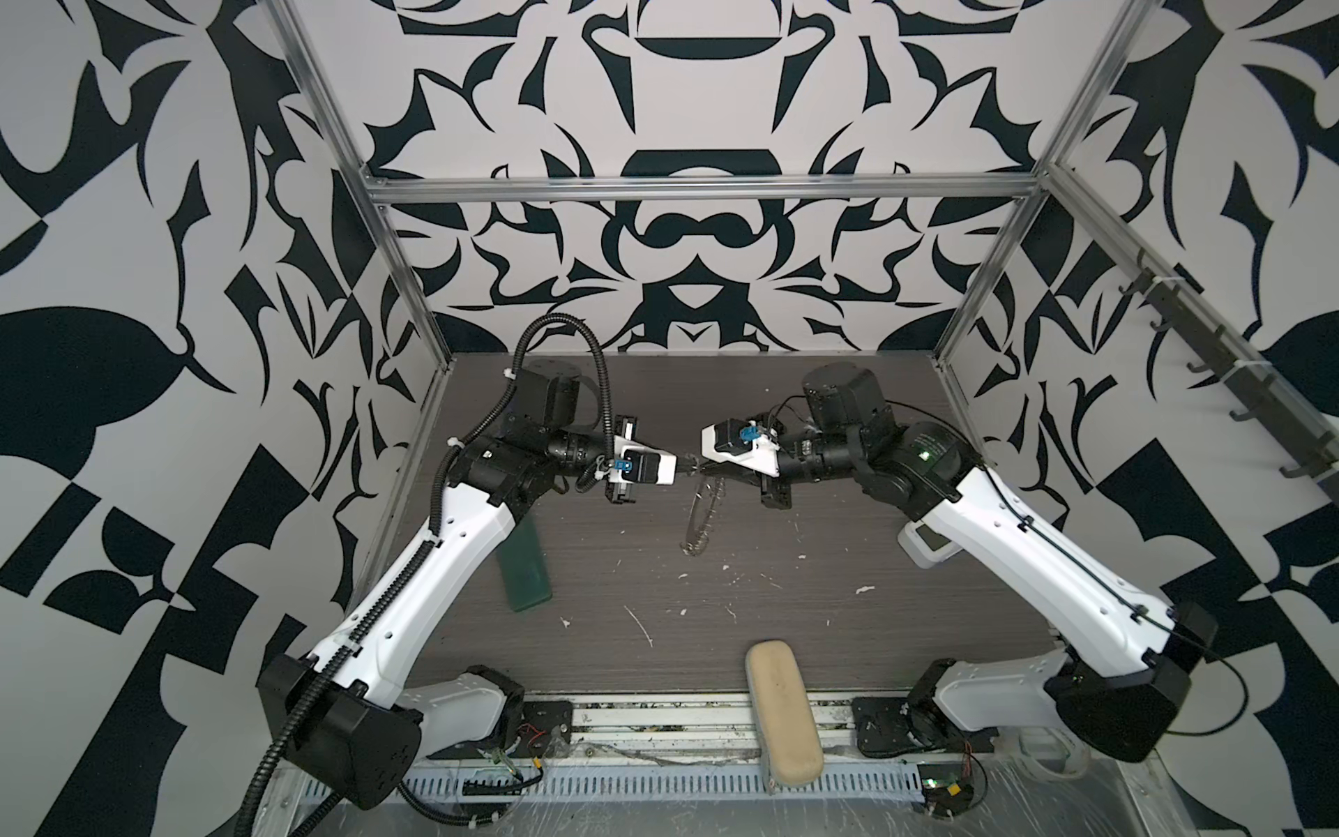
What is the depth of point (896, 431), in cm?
53.2
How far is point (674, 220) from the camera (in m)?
1.021
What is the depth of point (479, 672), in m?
0.664
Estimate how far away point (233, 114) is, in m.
0.683
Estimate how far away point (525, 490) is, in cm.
50.8
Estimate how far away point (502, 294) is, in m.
1.145
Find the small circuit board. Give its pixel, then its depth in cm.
(942, 785), 72.5 cm
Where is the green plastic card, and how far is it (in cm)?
(526, 573), 88.1 cm
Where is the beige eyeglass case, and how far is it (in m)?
(789, 739), 0.718 m
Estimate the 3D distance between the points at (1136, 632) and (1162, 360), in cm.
51.3
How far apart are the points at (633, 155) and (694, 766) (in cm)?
95.4
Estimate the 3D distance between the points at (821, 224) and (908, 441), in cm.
66.5
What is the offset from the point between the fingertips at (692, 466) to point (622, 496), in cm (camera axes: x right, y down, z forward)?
-8.0, 2.7, -5.5
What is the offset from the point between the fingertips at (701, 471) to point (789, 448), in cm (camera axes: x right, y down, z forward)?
8.9, -3.4, -8.2
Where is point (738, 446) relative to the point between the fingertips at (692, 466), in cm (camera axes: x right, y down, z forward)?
4.1, -3.3, -12.4
